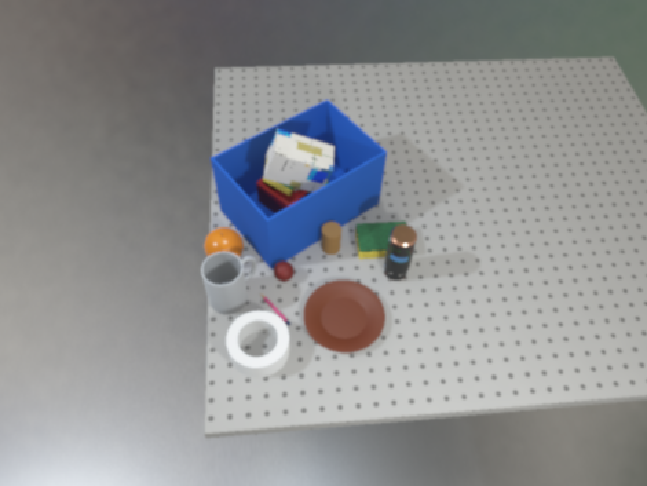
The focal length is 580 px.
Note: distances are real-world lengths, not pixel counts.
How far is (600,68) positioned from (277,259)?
113.0cm

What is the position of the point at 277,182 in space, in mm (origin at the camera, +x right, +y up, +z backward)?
(-94, 123, -1188)

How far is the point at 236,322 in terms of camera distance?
43.35 inches

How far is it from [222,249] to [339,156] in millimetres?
377

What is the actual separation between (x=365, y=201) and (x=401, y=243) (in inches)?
8.15

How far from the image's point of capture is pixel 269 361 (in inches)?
41.64

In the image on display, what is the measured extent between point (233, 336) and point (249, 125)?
2.006 feet

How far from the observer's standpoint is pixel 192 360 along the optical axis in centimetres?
206.6

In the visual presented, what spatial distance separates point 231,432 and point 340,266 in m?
0.403

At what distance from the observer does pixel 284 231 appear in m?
1.155

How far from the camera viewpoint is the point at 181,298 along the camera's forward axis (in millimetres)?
2210

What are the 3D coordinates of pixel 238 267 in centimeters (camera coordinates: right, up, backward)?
(-16.5, -4.8, -114.2)

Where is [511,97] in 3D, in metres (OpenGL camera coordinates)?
(0.510, 0.396, -1.568)

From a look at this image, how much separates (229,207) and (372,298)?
1.183 feet

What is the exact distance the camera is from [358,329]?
1.147 m

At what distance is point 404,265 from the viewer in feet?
3.827

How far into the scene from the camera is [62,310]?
216.8 cm

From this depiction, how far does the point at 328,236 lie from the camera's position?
1.205 meters
